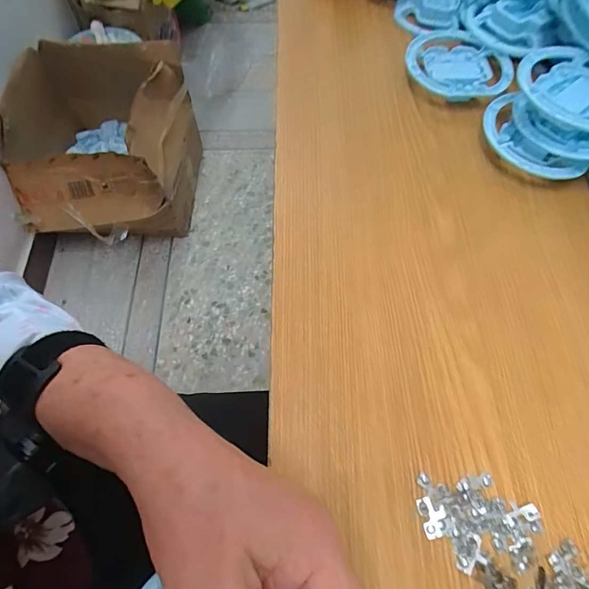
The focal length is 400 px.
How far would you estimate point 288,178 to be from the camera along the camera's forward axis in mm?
358

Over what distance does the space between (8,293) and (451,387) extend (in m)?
0.304

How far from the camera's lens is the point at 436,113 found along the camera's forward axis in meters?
0.405

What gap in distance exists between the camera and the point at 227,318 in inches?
45.06

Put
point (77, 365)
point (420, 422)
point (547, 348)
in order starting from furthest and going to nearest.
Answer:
point (547, 348) > point (420, 422) > point (77, 365)

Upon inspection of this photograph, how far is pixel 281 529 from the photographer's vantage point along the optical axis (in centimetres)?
16.8

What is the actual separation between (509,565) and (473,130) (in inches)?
14.32

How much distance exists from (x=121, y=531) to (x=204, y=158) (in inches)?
58.07

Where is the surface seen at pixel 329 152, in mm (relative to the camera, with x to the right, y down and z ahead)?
(33, -134, 381)

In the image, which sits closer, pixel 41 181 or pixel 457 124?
pixel 457 124

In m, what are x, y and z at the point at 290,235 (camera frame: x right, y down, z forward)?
(-0.003, -0.048, 0.328)

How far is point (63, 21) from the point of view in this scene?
1.791m

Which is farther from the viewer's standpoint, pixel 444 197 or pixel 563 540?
pixel 444 197

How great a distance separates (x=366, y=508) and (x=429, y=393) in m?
0.085

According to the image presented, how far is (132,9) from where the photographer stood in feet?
5.783

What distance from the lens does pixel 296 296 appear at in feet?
0.998

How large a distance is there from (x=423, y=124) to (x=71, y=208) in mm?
1002

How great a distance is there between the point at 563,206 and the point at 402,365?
0.716 feet

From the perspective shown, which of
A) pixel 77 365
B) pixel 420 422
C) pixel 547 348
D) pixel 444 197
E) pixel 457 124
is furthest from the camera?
pixel 457 124

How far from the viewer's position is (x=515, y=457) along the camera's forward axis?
0.259 m

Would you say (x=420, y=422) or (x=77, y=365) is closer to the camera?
(x=77, y=365)

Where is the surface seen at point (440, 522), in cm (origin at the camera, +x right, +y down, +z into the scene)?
(8.7, 13.6, 24.0)

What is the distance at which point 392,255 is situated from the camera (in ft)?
1.064
